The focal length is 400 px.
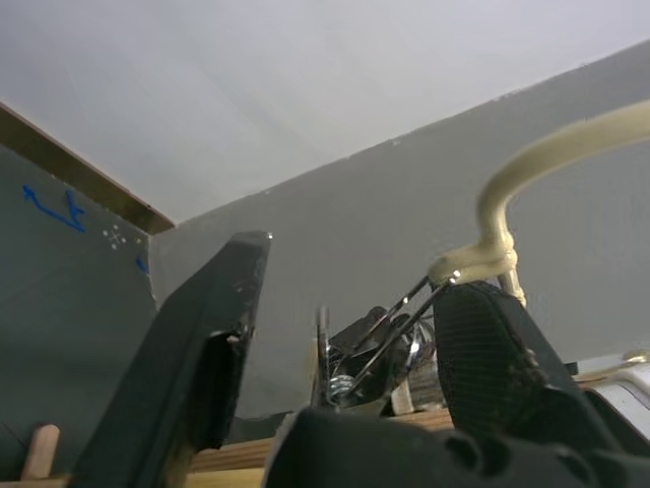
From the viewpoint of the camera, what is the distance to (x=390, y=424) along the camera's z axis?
0.05 m

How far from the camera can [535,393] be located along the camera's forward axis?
2.60 inches

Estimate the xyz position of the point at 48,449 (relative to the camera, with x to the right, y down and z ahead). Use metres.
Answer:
(-0.444, 0.332, 0.641)

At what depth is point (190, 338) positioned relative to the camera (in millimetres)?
64

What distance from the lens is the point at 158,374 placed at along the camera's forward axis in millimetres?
62

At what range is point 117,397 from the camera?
0.196 feet

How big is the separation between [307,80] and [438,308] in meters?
0.77

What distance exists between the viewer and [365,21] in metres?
0.70

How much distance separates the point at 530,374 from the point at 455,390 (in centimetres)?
2.0

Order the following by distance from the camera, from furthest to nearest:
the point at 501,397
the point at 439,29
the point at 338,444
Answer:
the point at 439,29 → the point at 501,397 → the point at 338,444

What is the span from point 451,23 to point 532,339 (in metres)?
0.80

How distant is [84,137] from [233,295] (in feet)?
3.03

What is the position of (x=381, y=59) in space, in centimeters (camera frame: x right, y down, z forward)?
(10.9, -35.2, 76.9)

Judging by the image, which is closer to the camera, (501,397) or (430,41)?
(501,397)

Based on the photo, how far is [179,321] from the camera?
0.217ft

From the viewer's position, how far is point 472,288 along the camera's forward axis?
0.296 ft

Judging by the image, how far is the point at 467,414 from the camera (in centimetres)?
7.9

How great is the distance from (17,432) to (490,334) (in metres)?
0.84

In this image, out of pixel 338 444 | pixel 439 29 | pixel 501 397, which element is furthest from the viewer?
pixel 439 29

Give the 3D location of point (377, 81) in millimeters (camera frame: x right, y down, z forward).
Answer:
(107, -325, 811)

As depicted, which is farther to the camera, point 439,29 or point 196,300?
point 439,29

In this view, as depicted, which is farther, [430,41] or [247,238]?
[430,41]
